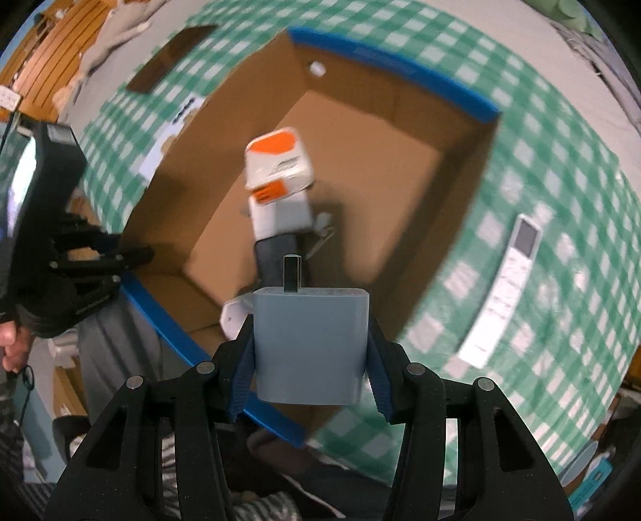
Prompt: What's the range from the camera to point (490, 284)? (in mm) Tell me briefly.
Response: The camera is separated from point (490, 284) by 216 millimeters.

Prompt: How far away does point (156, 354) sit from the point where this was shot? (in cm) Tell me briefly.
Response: Point (156, 354) lies at roughly 30.8 centimeters from the camera.

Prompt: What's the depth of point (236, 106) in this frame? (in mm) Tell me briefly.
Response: Point (236, 106) has a depth from the camera of 204 millimeters.

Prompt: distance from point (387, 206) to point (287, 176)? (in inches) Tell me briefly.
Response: Measured point to point, point (387, 206) and point (287, 176) are 4.3 inches apart.

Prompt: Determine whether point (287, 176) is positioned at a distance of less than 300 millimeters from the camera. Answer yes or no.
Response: Yes.

